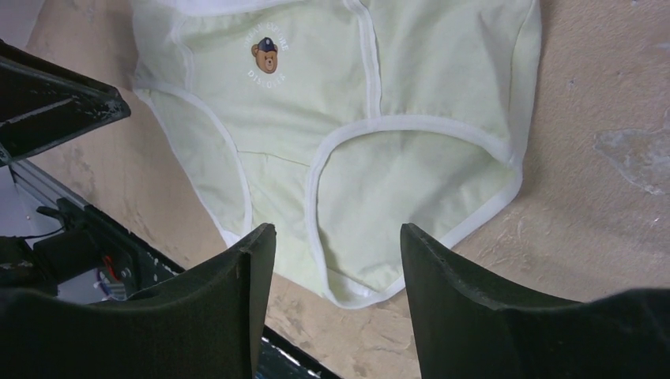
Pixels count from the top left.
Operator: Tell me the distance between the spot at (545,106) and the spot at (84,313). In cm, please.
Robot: Close to 17.0 centimeters.
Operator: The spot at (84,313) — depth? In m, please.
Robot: About 0.042 meters from the camera.
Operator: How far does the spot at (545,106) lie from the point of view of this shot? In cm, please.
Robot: 14.8 centimeters from the camera.
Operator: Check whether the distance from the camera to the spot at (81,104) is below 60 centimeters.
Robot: yes
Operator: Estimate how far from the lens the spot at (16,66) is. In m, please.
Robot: It's about 0.210 meters away.
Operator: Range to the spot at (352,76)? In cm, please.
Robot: About 19.2 centimeters from the camera.
